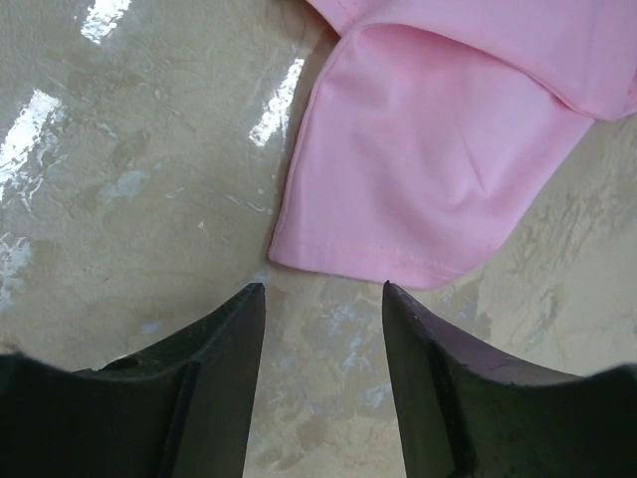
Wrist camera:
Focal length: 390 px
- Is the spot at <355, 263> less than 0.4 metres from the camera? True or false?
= True.
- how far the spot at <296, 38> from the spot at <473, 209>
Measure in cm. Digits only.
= 11.8
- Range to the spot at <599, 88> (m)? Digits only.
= 0.213
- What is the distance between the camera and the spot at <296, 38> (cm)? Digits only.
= 17.1
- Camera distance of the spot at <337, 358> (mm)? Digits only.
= 208
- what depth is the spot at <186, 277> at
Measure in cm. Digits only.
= 16.9
